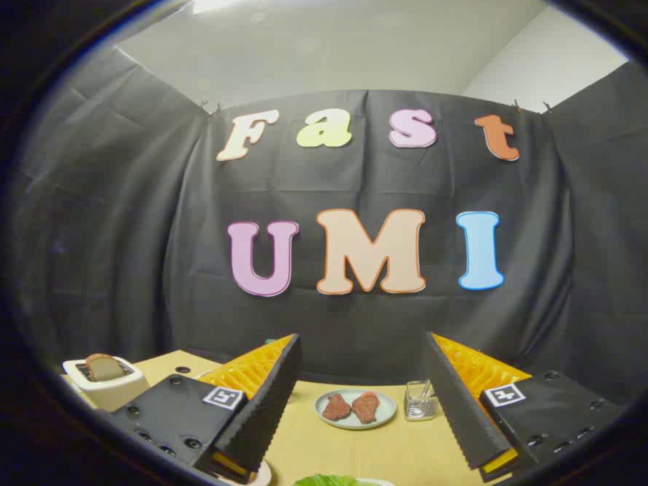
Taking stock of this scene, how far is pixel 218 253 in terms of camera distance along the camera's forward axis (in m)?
0.861

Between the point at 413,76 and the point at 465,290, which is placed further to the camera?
the point at 413,76

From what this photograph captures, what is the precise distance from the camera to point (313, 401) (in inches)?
20.69

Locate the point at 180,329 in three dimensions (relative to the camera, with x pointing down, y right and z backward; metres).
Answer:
(0.413, -0.647, -0.840)

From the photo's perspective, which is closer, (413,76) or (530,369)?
(530,369)

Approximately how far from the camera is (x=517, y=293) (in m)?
0.600

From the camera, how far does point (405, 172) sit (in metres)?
0.754

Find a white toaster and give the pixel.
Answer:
[107,387]

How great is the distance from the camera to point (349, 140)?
2.686 feet

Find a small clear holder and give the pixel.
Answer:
(420, 400)

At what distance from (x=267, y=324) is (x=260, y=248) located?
30.4 centimetres

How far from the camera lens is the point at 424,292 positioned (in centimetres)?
69.2

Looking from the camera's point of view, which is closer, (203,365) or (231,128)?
(203,365)

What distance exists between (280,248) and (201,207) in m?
0.424

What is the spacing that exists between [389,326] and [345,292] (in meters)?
0.190

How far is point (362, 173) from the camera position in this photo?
2.569 ft

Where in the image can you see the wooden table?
(361,452)

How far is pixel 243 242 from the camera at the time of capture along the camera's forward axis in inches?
33.16

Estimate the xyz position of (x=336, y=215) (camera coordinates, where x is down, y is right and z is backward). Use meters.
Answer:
(-0.104, 0.039, -0.777)

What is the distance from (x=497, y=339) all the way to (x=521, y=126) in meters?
1.039
